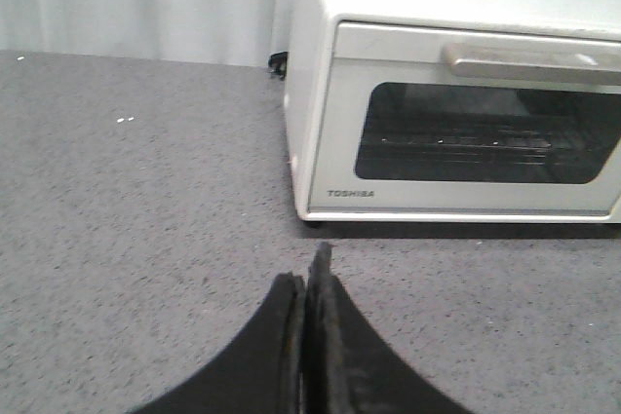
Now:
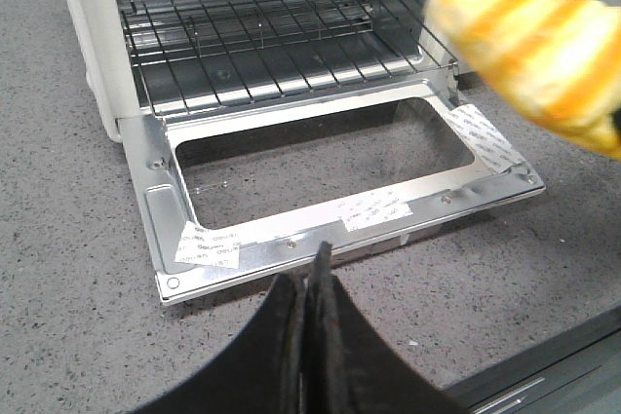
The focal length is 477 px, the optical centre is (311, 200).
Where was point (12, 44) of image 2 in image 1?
[224, 120]
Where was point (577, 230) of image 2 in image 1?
out of view
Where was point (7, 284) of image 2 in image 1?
[195, 320]
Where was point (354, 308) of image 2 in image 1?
on the gripper
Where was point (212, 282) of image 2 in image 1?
hidden
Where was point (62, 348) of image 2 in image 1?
hidden
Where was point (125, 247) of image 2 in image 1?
hidden
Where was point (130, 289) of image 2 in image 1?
hidden
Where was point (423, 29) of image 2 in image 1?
[602, 173]
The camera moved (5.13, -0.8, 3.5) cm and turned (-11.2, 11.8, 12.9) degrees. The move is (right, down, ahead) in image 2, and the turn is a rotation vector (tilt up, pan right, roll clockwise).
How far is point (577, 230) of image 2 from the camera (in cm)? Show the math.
Same point in image 1: out of view, so can't triangulate
Depth: about 38.1 cm
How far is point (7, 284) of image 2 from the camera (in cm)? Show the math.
Same point in image 1: (195, 320)
Lens distortion: small
With the camera's turn undone = (195, 320) rotated by (11.2, -11.8, -12.9) degrees = (112, 264)
Disparity in x = 112 - 7 = 105 px
Pixels from centre = 112 - 311 = -199 px
Depth = (focal length * move right - pixels from centre * move ahead) / disparity = (477 * 5.13 - (-199) * 3.5) / 105 = (2447.01 - (-696.5)) / 105 = 3143.51 / 105 = 29.9 cm
